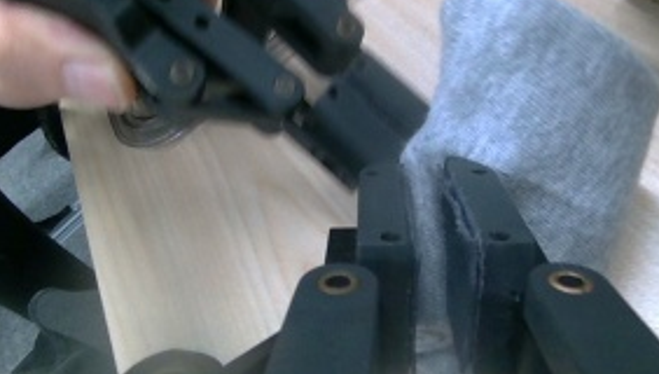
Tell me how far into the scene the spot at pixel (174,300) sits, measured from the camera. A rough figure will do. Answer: The spot at pixel (174,300) has a depth from the camera of 7 inches.
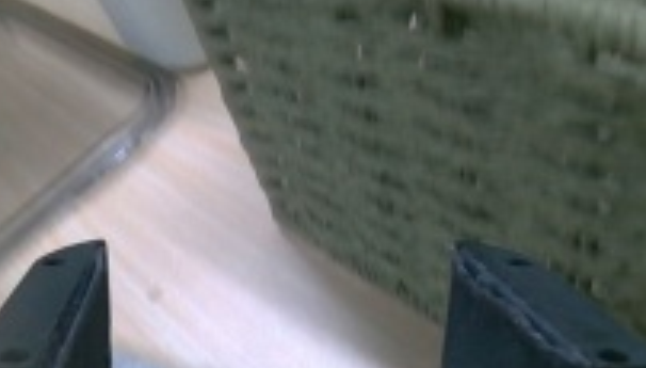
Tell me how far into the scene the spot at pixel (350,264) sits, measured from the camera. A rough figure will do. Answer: The spot at pixel (350,264) has a depth from the camera of 9 inches.
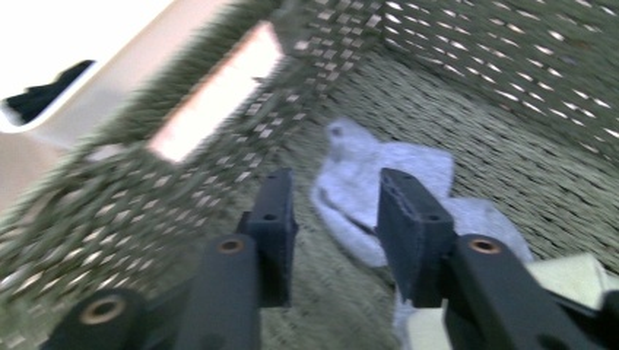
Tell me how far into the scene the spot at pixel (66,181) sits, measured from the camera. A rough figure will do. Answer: The spot at pixel (66,181) has a depth from the camera of 5 inches.
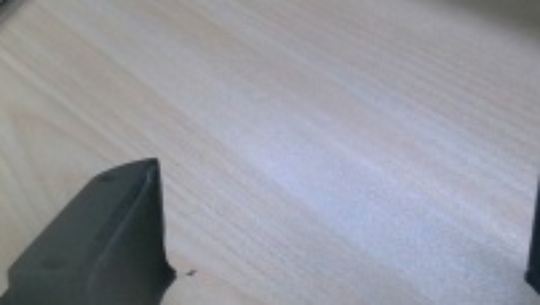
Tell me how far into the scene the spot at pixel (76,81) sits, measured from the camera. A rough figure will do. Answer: The spot at pixel (76,81) has a depth from the camera of 8 inches.
